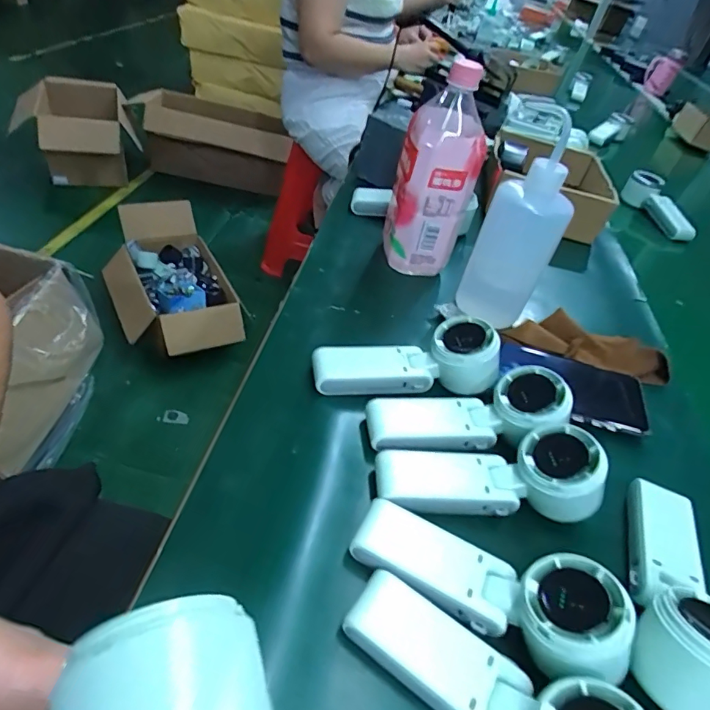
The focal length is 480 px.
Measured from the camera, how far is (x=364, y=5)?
122.9 cm

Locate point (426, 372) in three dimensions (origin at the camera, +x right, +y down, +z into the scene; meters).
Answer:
(0.063, 0.015, 0.423)

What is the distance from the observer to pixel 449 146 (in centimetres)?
46.7

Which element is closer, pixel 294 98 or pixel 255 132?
pixel 294 98

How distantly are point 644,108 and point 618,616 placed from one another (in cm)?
194.4

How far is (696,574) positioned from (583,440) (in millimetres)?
109

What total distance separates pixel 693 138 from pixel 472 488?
1432 mm

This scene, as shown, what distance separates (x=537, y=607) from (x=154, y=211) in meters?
1.493

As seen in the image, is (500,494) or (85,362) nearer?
(500,494)

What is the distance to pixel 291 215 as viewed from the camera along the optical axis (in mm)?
1684

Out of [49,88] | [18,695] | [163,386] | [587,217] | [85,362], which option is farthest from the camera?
[49,88]

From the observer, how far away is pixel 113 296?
1429 millimetres

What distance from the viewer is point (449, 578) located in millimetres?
295

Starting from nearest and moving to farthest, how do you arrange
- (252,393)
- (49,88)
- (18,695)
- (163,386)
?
(18,695)
(252,393)
(163,386)
(49,88)

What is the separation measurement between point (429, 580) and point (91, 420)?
1081 mm

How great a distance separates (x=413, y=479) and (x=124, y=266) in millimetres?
1287

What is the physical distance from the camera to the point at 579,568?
0.918ft

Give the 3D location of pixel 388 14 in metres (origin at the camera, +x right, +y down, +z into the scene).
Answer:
(0.087, -0.877, 1.231)

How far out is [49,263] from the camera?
3.210ft

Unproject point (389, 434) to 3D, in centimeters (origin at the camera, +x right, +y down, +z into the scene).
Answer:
(2.7, 6.2, 37.3)

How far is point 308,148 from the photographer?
1349 millimetres

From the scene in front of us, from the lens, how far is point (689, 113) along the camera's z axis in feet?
4.124

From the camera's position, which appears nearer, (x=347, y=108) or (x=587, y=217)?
(x=587, y=217)
